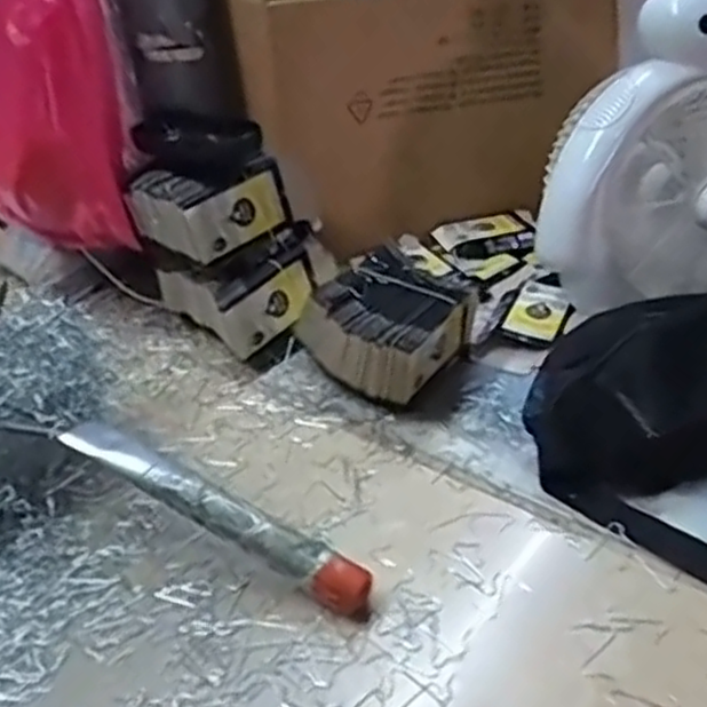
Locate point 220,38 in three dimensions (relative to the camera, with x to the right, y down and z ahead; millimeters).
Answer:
(-116, -278, 746)

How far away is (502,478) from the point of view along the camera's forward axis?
1.889ft

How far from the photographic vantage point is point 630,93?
2.001ft

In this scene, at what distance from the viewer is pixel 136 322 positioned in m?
0.78

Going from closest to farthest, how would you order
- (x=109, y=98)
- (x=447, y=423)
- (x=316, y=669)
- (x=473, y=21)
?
(x=316, y=669) → (x=447, y=423) → (x=109, y=98) → (x=473, y=21)

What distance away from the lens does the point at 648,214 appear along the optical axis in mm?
686

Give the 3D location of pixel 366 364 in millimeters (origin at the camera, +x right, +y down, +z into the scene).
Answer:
(11, 7, 625)

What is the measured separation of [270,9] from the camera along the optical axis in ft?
2.29

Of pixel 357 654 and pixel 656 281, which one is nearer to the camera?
pixel 357 654

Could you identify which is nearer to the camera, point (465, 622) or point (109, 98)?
point (465, 622)

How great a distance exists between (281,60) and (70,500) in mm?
398

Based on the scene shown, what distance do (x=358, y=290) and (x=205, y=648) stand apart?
291mm

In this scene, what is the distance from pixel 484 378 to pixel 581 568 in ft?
0.57

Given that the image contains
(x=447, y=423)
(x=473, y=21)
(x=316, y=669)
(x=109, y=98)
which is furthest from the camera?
(x=473, y=21)

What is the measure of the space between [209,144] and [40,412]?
266 mm

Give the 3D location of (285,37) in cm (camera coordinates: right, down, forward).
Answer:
(-5.6, -26.8, 71.2)

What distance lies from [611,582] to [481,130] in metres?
0.52

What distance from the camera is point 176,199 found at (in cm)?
65.7

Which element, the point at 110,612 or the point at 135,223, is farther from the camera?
the point at 135,223

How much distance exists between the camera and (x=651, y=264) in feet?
2.35

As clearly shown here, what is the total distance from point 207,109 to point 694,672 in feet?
1.91

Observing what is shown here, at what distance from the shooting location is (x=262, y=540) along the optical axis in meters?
0.50

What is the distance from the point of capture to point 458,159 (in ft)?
2.90
